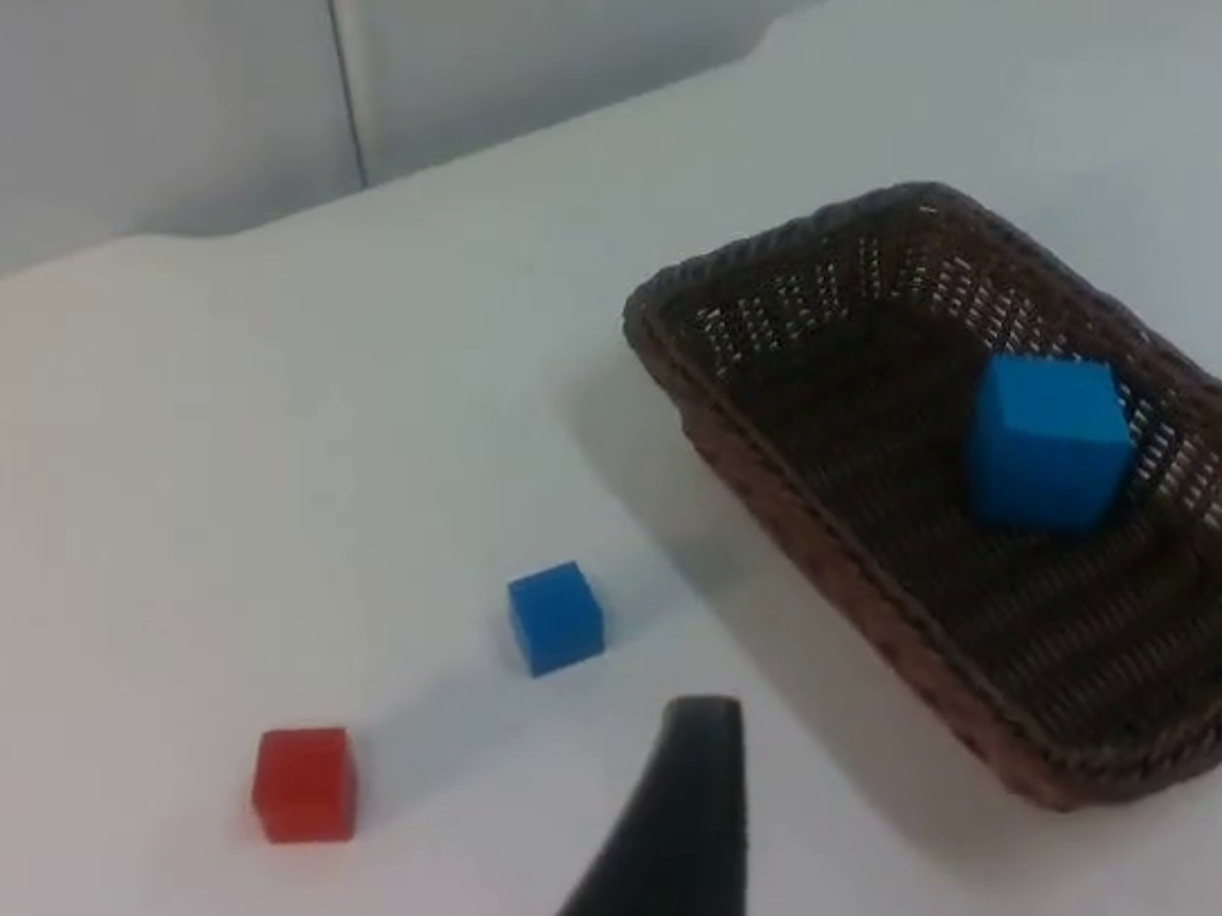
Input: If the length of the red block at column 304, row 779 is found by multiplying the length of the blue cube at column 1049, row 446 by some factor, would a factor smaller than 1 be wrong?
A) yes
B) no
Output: B
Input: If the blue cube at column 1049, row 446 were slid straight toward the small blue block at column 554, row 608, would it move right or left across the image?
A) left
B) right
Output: A
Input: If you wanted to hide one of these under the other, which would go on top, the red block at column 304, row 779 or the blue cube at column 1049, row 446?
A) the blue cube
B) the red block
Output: A
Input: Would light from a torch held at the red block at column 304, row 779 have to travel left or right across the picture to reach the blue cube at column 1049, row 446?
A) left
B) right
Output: B
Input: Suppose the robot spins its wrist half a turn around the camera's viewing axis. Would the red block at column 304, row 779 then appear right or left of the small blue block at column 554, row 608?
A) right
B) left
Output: A
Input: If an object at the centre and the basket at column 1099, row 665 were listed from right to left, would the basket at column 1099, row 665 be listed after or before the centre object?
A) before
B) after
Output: A
